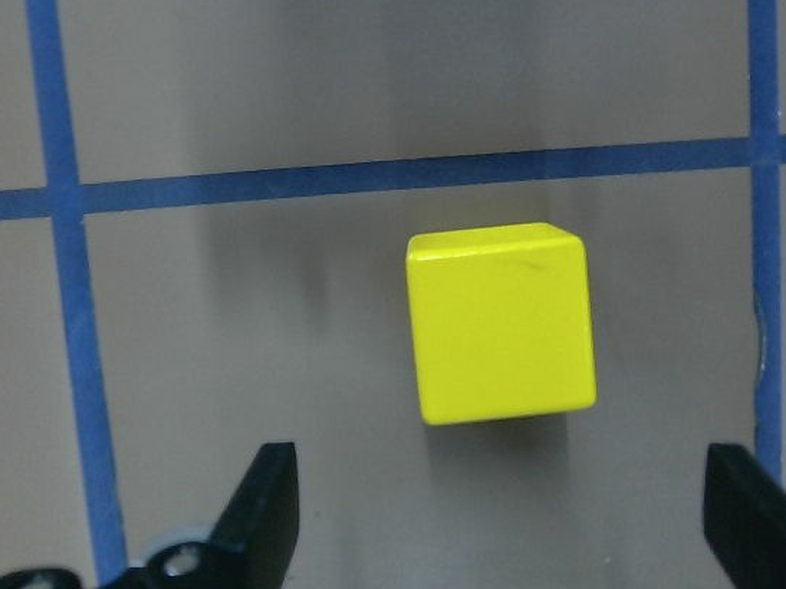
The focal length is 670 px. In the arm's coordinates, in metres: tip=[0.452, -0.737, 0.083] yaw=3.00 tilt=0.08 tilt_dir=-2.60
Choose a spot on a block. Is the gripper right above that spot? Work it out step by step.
Block: pixel (500, 308)
Going straight down, the gripper lands at: (476, 365)
Offset right in the picture ≈ 0.007 m
Offset up in the picture ≈ 0.016 m
Picture right, in the arm's axes = (cos(yaw), sin(yaw)) = (cos(3.00), sin(3.00)) = (-0.990, 0.141)
Picture up, in the arm's axes = (-sin(yaw), cos(yaw)) = (-0.141, -0.990)
Move = offset right × picture right + offset up × picture up = 0.007 × (-0.990, 0.141) + 0.016 × (-0.141, -0.990) = (-0.009, -0.015) m
New position = tip + move = (0.452, -0.737) + (-0.009, -0.015) = (0.443, -0.752) m
Length of the move = √((-0.009)² + (-0.015)²) = 0.017 m
Lined up (within 0.02 m)? 0.017 < 0.02, so yes
